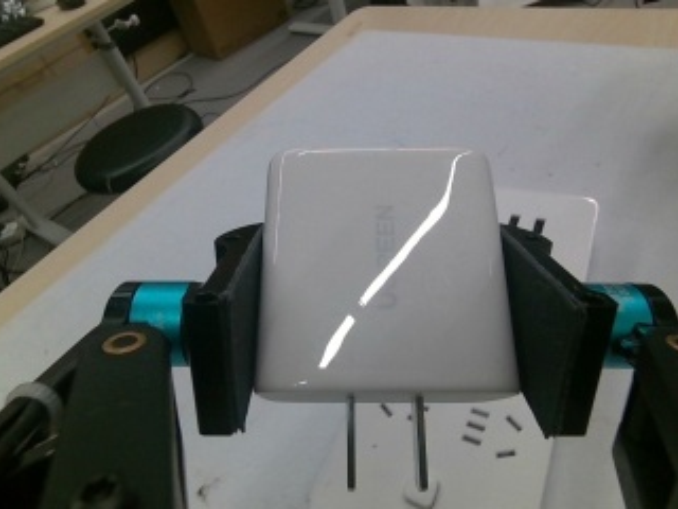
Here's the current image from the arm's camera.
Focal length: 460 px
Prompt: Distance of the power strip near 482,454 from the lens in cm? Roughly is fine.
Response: Close to 19cm.

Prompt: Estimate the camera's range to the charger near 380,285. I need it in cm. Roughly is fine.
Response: Maybe 8cm.

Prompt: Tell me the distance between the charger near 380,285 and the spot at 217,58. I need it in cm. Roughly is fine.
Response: About 258cm, straight-line.

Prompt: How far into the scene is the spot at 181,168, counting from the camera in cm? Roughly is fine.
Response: 47cm or so.

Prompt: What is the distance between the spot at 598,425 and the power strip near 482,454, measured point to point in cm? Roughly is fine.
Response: Just about 7cm.

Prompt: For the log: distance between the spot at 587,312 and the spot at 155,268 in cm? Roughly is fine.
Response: That's roughly 35cm.

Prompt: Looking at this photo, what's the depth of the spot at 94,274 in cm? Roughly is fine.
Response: Roughly 38cm.

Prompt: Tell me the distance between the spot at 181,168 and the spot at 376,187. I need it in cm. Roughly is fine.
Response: About 42cm apart.

